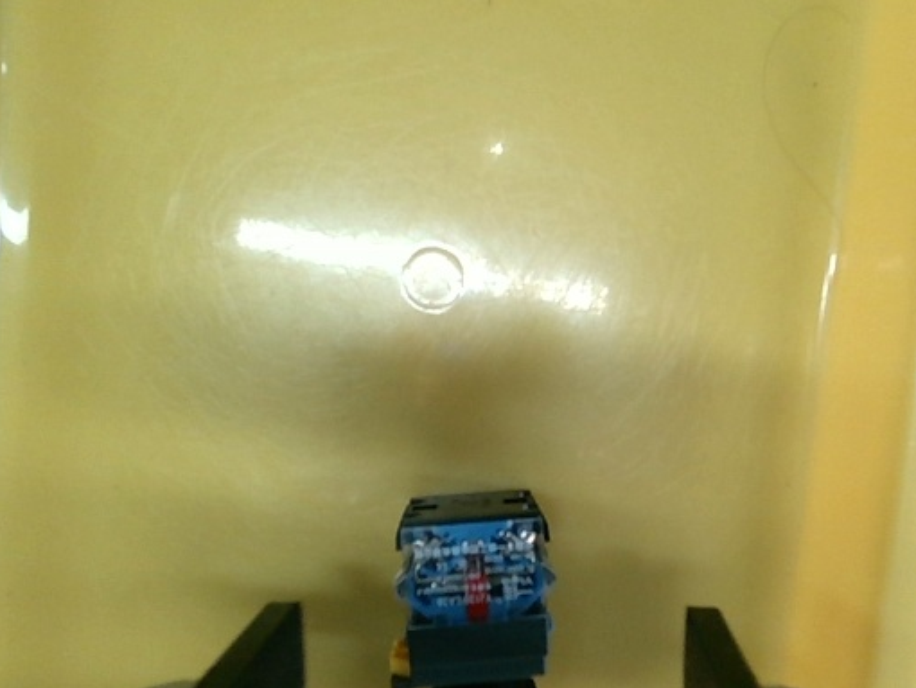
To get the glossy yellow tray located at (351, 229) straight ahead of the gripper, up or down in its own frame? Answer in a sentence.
In the gripper frame, the vertical direction toward the glossy yellow tray located at (351, 229) is up.

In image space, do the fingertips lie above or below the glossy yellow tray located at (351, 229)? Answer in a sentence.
In the frame, the fingertips are below the glossy yellow tray located at (351, 229).

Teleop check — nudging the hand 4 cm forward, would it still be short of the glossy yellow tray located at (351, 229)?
No.

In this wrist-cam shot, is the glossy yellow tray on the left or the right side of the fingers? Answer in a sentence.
For alignment with the glossy yellow tray, the direction of travel is left.

